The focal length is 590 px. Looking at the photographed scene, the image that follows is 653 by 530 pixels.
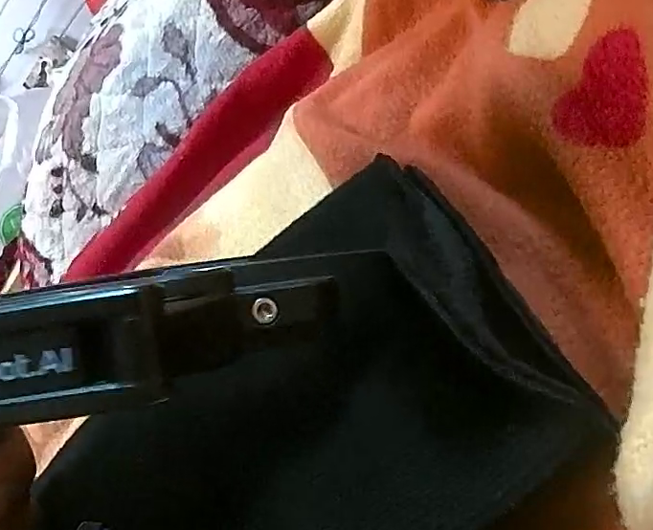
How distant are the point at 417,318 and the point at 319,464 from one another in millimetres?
38

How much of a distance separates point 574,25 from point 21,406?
147 millimetres

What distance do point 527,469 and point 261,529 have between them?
6.1 cm

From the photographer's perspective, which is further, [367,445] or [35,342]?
[367,445]

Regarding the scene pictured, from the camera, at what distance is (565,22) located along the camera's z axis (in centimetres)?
13.6

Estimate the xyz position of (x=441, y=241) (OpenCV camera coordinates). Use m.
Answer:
(0.027, -0.006, 0.135)

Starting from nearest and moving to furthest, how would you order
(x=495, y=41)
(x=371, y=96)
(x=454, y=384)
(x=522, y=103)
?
1. (x=454, y=384)
2. (x=522, y=103)
3. (x=495, y=41)
4. (x=371, y=96)

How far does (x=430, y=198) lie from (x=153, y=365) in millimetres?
87

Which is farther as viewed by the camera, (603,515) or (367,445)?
(367,445)

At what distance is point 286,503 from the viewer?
121 millimetres

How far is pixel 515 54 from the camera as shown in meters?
0.15

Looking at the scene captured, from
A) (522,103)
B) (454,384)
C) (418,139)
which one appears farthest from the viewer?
(418,139)

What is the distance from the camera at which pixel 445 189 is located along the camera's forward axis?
16.9cm

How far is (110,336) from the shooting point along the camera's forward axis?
86 millimetres

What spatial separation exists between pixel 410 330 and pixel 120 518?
0.321 feet

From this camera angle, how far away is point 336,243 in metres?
0.15

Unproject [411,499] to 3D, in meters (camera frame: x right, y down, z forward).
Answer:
(0.017, 0.044, 0.106)

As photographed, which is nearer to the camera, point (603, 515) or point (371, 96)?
point (603, 515)

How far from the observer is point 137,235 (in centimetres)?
34.3

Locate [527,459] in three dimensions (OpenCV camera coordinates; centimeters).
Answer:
(3.6, 3.3, 9.7)

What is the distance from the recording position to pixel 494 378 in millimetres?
108

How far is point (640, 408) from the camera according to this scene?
0.06 metres

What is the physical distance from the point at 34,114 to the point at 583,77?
86.9cm
